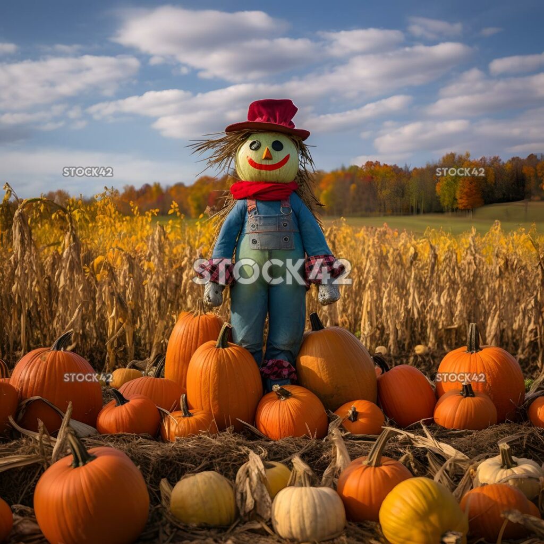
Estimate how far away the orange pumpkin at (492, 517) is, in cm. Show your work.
Edges: (462, 510), (538, 510)
Actual span ≈ 33.8 cm
Apparent span = 538 − 462 = 76 px
Focal length ≈ 560 px
Depth = focal length × actual span / apparent span = 560 × 33.8 / 76 = 249.1 cm
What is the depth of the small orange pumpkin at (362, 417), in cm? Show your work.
Edges: (334, 413), (383, 413)
Actual span ≈ 30.9 cm
Apparent span = 383 − 334 = 49 px
Depth = focal length × actual span / apparent span = 560 × 30.9 / 49 = 353.1 cm
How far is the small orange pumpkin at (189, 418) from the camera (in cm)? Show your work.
Edges: (161, 429), (218, 429)
Actual span ≈ 35.0 cm
Apparent span = 218 − 161 = 57 px
Depth = focal length × actual span / apparent span = 560 × 35.0 / 57 = 343.9 cm
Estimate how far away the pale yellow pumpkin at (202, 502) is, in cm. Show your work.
Edges: (169, 498), (235, 498)
Actual span ≈ 29.6 cm
Apparent span = 235 − 169 = 66 px
Depth = focal length × actual span / apparent span = 560 × 29.6 / 66 = 251.2 cm
